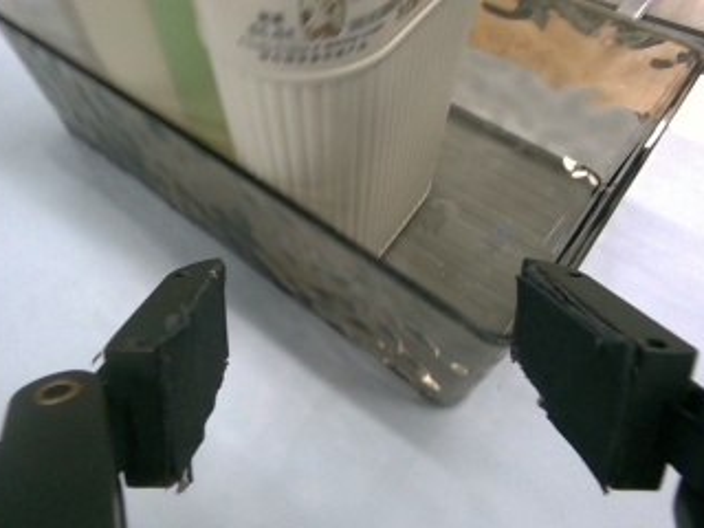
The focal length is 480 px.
the shiny metal tray near column 480, row 207 depth - 238 millimetres
Distance (point column 249, row 130, the shiny metal tray near column 480, row 207) - 140 millimetres
point column 27, row 256 depth - 222 millimetres
distance camera to point column 566, row 293 - 86 millimetres
point column 672, row 58 distance from lens - 193 millimetres
point column 540, row 168 farther than point column 621, row 456 by - 177 millimetres
point column 249, row 130 depth (from camera) - 132 millimetres
point column 482, row 337 camera range - 124 millimetres
